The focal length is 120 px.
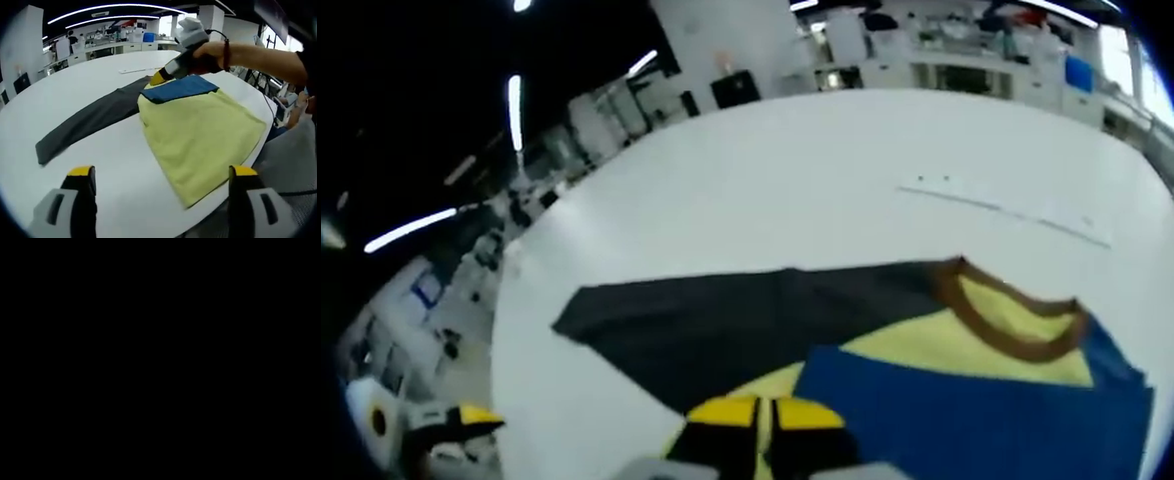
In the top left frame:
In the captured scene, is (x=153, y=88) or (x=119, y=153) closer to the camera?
(x=119, y=153)

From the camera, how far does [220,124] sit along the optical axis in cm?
26.7

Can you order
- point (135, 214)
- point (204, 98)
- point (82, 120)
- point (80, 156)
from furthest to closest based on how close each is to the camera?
point (204, 98) > point (82, 120) > point (80, 156) > point (135, 214)

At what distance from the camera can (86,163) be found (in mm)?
172

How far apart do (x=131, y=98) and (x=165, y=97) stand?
0.334 feet

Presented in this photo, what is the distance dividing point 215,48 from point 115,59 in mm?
786

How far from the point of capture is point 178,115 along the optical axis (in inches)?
11.10

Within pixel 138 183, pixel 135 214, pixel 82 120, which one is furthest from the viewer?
pixel 82 120

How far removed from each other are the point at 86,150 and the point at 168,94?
0.908ft

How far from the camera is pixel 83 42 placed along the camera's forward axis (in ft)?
5.093

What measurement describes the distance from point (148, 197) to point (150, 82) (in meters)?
0.258

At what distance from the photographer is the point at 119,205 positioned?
0.413 ft

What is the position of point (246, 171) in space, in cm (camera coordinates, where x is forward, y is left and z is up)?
(7.7, -8.3, -5.0)

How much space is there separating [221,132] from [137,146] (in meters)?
0.194

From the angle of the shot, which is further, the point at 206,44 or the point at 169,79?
the point at 169,79

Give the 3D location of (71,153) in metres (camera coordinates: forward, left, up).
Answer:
(0.180, 0.179, -0.071)

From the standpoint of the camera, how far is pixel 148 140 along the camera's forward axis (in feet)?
0.728

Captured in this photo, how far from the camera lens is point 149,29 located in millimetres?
5283

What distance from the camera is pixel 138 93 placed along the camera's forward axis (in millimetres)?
351

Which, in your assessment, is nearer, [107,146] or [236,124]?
[107,146]

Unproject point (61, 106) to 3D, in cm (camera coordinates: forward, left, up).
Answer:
(29.5, 33.8, 4.3)

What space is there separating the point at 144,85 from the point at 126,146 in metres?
0.257

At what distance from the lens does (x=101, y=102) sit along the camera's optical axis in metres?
0.308
